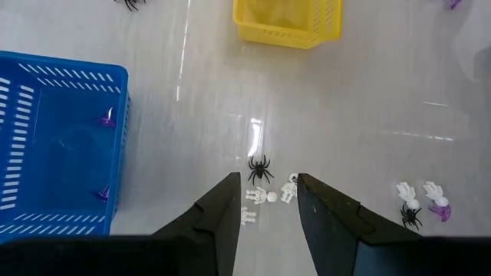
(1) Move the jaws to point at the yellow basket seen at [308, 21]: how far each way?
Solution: Just 6.4 cm right and 8.9 cm up.
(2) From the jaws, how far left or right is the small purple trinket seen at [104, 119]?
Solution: Just about 16.1 cm left.
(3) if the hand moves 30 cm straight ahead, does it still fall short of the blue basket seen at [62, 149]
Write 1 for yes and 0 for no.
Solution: 0
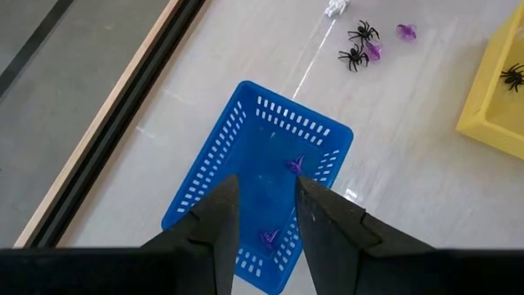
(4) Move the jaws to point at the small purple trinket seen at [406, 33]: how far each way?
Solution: Just 17.8 cm right and 5.6 cm up.
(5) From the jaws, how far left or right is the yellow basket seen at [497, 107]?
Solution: Just about 25.8 cm right.
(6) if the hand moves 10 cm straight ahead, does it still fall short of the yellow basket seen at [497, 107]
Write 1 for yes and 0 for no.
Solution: 1
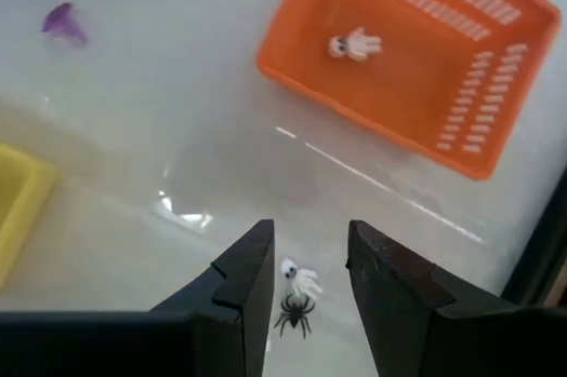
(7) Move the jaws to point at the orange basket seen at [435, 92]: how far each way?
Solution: Just 9.8 cm right and 2.6 cm up.
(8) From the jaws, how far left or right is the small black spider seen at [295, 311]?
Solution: Just about 0.4 cm left.
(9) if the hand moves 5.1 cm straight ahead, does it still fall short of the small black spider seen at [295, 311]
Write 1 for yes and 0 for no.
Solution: 1
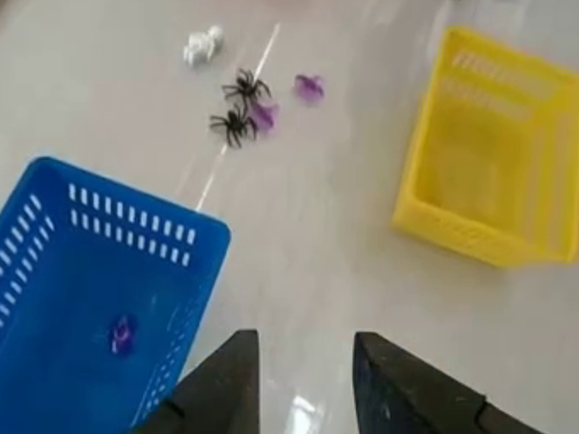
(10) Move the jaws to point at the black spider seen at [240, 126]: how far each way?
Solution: Just 2.4 cm left and 1.1 cm up.
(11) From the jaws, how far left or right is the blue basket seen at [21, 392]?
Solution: Just about 14.0 cm left.
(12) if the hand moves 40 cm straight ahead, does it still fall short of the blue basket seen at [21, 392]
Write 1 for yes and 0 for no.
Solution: 0
